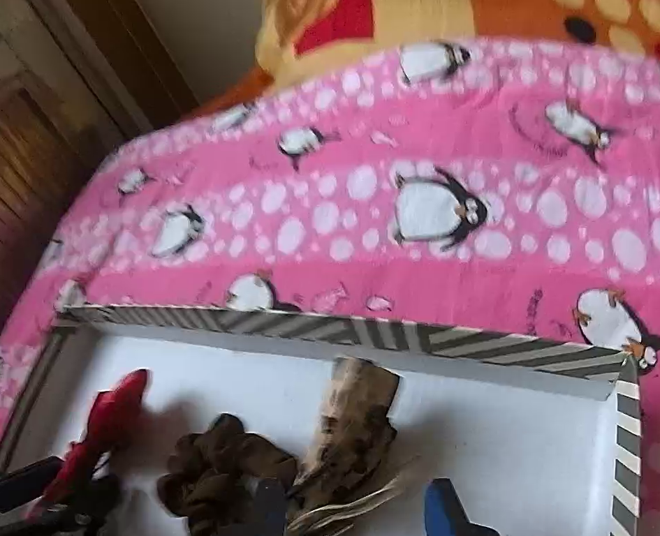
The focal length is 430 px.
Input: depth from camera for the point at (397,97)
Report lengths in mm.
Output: approximately 295mm
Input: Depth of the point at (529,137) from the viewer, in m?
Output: approximately 0.237m
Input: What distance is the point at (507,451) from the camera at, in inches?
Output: approximately 5.6in
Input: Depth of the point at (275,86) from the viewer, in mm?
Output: approximately 458mm
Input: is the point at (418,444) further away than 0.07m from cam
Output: yep
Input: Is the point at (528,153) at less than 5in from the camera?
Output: nope
